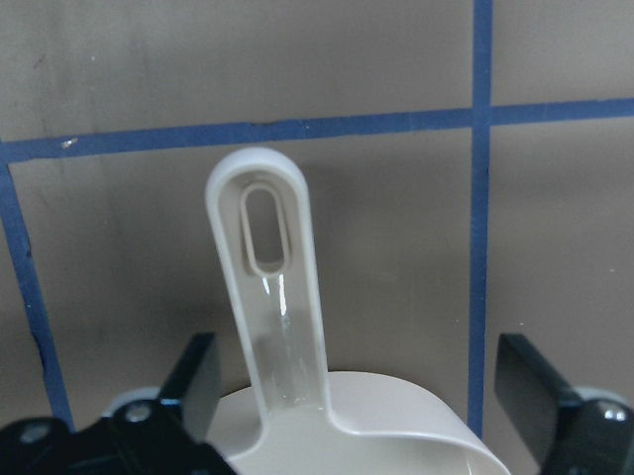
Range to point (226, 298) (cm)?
approximately 23.6 cm
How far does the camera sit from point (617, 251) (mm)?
approximately 252 mm
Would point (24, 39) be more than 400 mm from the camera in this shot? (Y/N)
N
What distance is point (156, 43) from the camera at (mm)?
approximately 204 mm
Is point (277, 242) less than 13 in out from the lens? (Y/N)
Y
